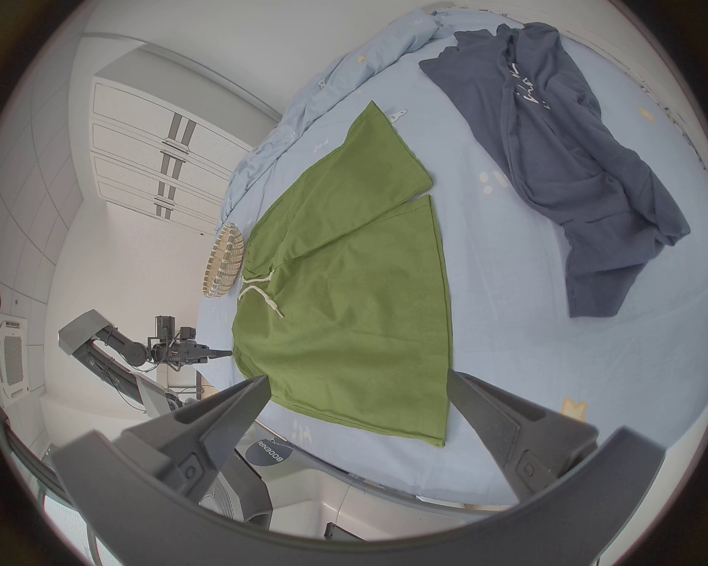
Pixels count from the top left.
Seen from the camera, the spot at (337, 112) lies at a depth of 0.455 m.
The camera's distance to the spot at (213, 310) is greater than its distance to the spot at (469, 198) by 0.544 m.
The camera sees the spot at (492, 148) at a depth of 0.162 m.
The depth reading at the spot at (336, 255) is 0.277 m.
